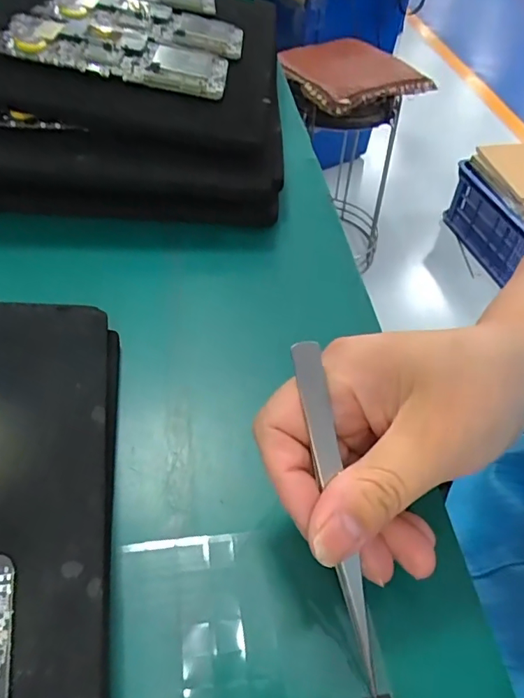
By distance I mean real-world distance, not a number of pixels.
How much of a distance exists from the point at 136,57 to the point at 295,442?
0.305 m

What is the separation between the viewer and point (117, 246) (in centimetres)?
33.1

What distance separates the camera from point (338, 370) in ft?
0.610

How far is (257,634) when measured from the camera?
18.9cm

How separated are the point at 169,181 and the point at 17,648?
10.11 inches

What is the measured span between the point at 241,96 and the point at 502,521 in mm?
313

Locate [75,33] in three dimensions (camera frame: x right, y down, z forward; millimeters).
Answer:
(-128, -217, 356)

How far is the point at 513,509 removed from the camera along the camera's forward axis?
0.879ft

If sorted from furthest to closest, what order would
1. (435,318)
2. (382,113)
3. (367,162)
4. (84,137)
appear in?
(367,162) → (435,318) → (382,113) → (84,137)

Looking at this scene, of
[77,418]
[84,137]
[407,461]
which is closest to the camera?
[407,461]

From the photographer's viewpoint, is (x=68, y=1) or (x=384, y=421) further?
(x=68, y=1)

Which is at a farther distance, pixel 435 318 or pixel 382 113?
pixel 435 318

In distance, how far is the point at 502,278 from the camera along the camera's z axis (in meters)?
1.386

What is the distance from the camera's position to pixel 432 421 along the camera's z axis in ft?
0.572

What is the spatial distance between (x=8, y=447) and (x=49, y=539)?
4.2cm

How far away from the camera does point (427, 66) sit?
2133 millimetres

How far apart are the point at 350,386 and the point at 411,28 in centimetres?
243.1

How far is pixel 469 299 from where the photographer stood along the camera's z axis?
4.817 feet

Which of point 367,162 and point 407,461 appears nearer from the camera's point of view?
point 407,461

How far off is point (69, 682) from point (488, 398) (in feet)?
0.531

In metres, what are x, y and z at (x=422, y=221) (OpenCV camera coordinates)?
(0.593, -0.472, 1.929)

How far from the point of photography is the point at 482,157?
1.374 m

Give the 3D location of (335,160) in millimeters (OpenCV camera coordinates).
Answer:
(217, -559, 1547)
